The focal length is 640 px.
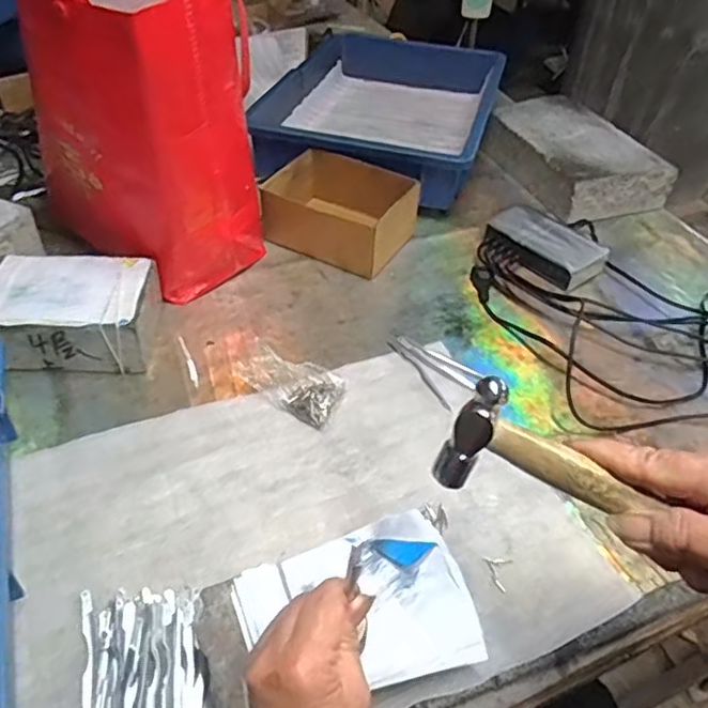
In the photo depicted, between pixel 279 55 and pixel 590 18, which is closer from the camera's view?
pixel 279 55

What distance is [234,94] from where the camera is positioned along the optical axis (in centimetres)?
59.1

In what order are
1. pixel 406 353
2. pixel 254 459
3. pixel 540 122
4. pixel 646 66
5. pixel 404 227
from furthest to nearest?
pixel 646 66 > pixel 540 122 > pixel 404 227 > pixel 406 353 > pixel 254 459

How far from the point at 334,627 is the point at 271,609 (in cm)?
10.3

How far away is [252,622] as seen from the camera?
39.7cm

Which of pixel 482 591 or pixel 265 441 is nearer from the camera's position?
pixel 482 591

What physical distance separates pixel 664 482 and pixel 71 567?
0.393 metres

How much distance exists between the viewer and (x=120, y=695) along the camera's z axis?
393mm

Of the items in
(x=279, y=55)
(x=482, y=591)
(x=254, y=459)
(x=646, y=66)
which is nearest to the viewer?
(x=482, y=591)

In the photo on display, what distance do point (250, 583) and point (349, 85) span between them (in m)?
0.841

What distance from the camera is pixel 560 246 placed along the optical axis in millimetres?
714

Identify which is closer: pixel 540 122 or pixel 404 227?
pixel 404 227

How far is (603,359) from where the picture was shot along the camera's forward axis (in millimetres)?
631

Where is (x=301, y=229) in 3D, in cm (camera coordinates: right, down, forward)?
(-5.8, -13.7, 70.9)

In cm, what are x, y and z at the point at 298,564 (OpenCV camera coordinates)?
(-3.7, 13.9, 42.7)

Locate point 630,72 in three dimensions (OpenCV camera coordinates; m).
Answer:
(0.637, -0.649, 1.484)

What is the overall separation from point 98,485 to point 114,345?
0.418 feet

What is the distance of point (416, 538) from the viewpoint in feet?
1.422

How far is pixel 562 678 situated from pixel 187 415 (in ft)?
1.152

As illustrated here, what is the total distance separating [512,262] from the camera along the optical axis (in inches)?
28.15

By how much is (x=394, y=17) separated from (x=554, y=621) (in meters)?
2.069

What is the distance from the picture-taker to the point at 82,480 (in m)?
0.511

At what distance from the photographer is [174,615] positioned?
43.2 cm
